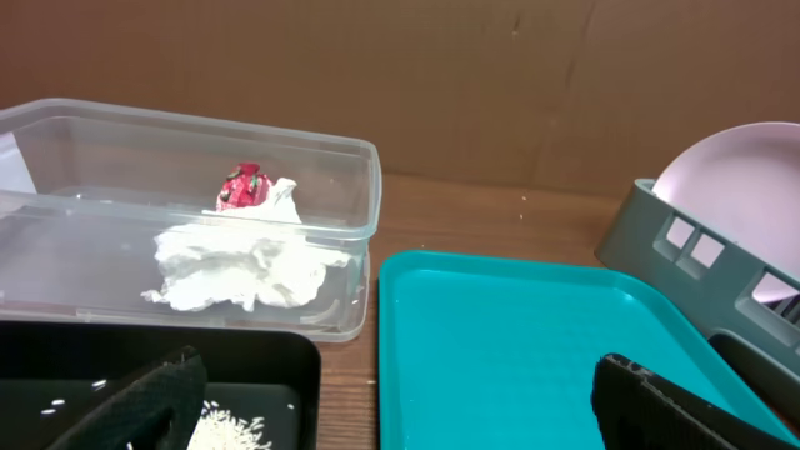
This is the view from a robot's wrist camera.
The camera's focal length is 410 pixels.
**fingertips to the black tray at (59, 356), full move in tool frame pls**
8.1 inches to the left, then 4.2 inches down, then 4.4 inches forward

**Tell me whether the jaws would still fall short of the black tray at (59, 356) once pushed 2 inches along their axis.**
yes

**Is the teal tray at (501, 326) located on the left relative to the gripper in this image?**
no

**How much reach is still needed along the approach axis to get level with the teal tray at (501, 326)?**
about 8.5 inches

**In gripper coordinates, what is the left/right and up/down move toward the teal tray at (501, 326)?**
3.6 inches to the right, then 6.6 inches down

